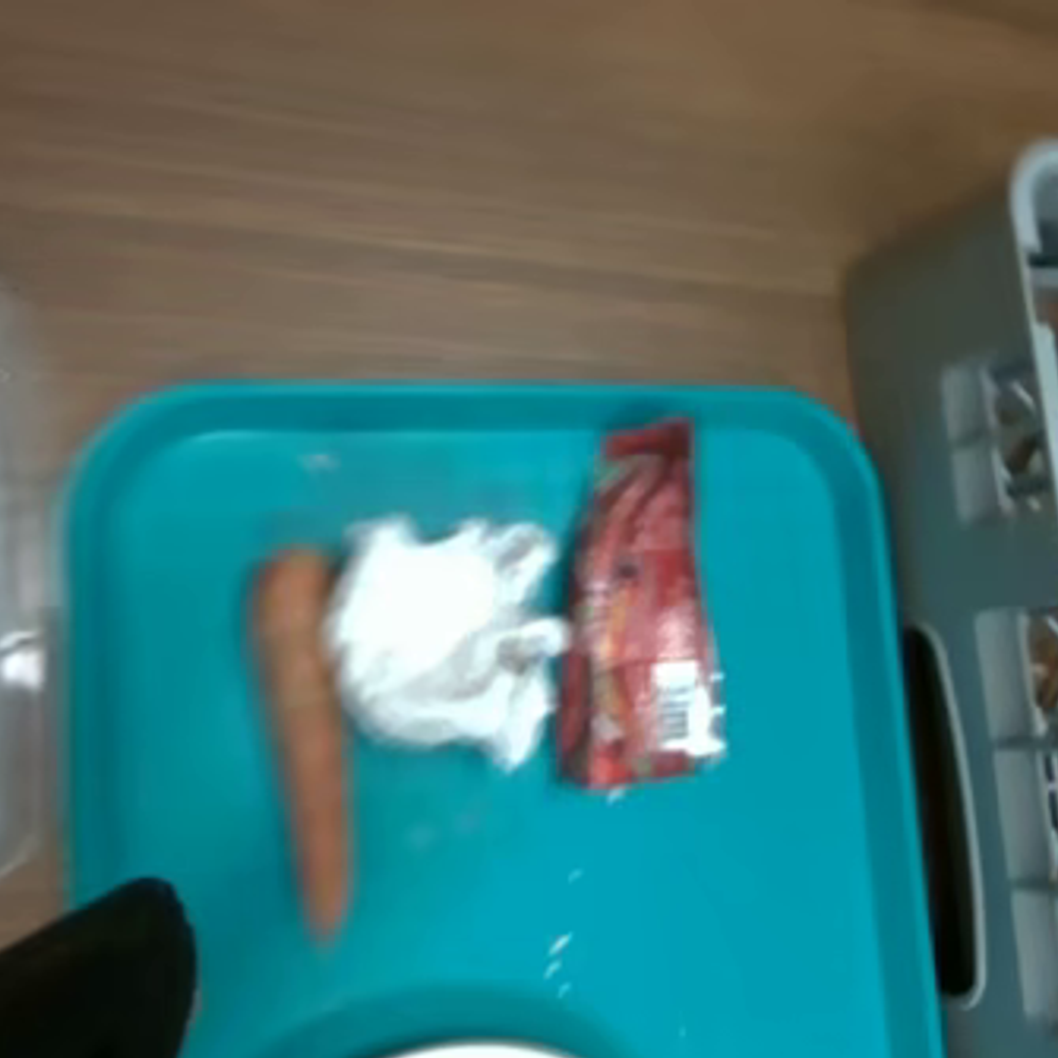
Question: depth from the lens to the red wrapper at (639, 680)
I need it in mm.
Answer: 371 mm.

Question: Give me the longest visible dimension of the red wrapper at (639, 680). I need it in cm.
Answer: 12.6 cm.

